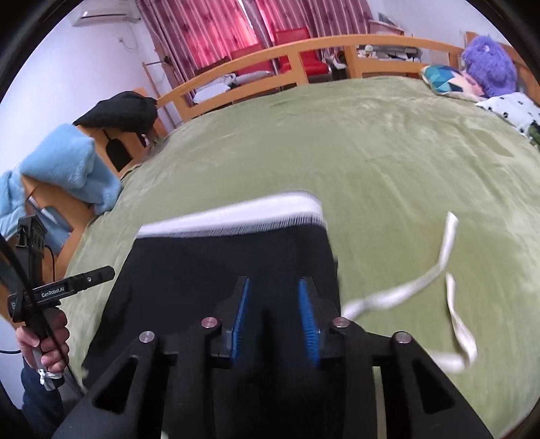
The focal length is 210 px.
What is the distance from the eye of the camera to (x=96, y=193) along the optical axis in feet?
1.836

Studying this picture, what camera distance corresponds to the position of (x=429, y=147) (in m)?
0.304

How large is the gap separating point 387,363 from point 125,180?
102.4 cm

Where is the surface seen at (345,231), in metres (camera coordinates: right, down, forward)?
(0.087, 0.001, 0.243)

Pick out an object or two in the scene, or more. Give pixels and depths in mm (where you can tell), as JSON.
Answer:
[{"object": "patterned cushion", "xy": [442, 79]}, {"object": "white drawstring", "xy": [438, 270], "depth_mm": 164}, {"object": "blue fleece", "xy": [64, 168]}, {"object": "black garment", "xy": [122, 111], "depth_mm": 600}]

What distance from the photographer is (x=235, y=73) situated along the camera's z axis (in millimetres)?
1639

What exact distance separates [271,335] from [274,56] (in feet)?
3.438

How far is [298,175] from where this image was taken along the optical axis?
35.1 cm

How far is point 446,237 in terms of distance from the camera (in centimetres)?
18.2

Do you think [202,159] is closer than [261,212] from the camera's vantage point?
No

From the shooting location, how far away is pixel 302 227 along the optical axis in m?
0.178

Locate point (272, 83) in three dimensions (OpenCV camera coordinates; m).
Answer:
(-0.005, -0.705, 0.823)

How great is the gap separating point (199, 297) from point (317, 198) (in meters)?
0.209

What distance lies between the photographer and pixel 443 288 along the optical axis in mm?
151

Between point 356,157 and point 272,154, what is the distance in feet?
0.601

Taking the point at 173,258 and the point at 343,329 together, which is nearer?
the point at 343,329

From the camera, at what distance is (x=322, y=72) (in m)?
1.294

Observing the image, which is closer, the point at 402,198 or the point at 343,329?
the point at 343,329
